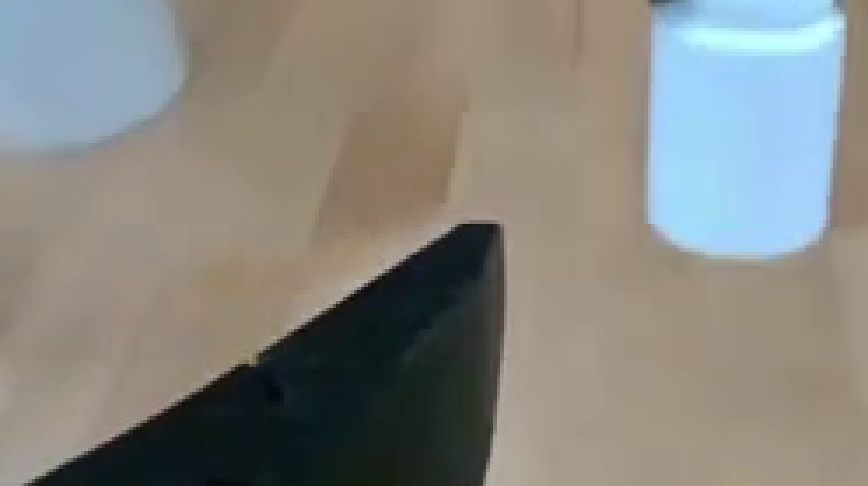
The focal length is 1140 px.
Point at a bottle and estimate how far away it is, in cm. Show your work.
Position in the image: (747, 40)
Edges: (651, 71), (843, 79)
Size in the image = sqrt((843 - 651)**2 + (79 - 71)**2) = 192 px
Actual size ~ 4.0 cm
Depth = focal length * actual size / size in the image = 1140 * 4.0 / 192 = 23.8 cm
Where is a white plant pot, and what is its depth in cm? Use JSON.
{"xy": [61, 64], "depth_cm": 44.0}
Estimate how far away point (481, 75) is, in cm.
50.2
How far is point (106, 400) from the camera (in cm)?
35.2
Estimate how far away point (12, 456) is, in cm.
33.3
